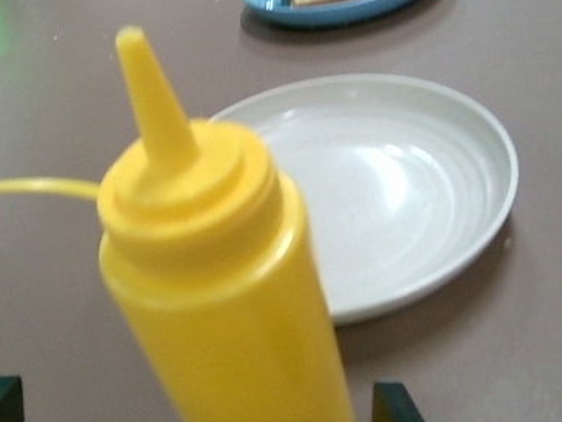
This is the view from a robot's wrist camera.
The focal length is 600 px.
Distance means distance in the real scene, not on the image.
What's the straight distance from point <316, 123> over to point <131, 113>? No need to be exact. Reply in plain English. Best guess: 16 cm.
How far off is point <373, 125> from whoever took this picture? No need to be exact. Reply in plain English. Its depth is about 37 cm.
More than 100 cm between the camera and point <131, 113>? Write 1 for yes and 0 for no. 0
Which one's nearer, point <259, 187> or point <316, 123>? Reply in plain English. The closer one is point <259, 187>.
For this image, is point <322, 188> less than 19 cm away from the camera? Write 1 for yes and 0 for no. 0
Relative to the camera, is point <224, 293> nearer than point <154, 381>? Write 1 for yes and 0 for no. 1
